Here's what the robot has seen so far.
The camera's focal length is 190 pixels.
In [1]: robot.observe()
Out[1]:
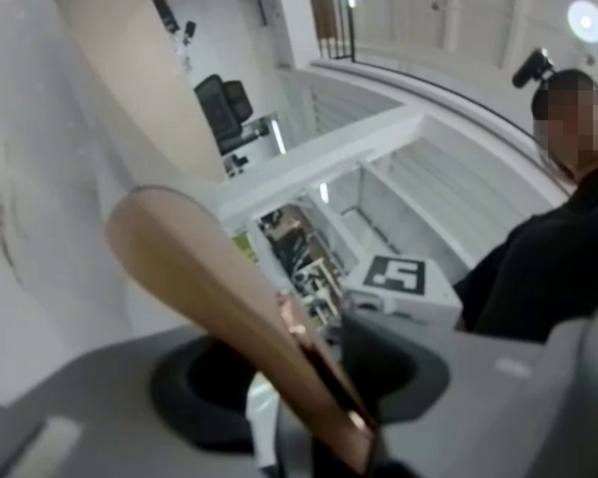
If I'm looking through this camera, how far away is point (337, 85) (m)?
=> 1.89 m
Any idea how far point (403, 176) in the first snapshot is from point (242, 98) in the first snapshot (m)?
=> 2.09 m
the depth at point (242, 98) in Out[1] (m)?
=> 1.21 m
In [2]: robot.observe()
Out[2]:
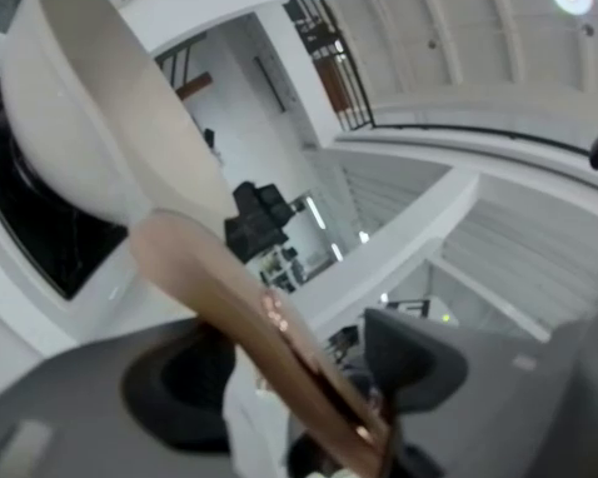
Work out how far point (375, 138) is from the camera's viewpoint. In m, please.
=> 2.08 m
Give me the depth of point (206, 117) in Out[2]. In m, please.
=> 3.00 m
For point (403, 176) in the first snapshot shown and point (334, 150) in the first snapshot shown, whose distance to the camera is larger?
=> point (403, 176) in the first snapshot shown
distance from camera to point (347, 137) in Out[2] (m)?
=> 2.60 m
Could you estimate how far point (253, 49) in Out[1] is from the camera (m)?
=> 2.60 m
